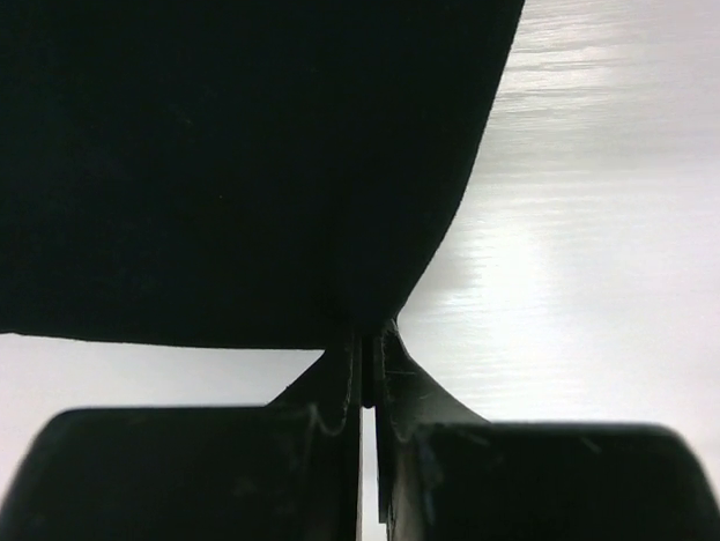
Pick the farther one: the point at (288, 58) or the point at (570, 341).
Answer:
point at (570, 341)
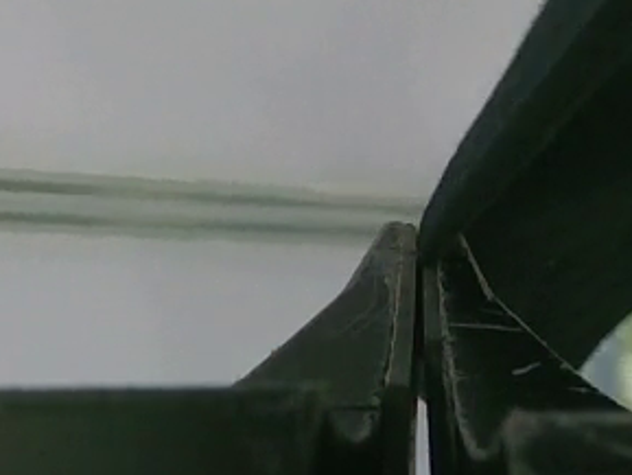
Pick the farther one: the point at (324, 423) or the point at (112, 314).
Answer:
point at (112, 314)
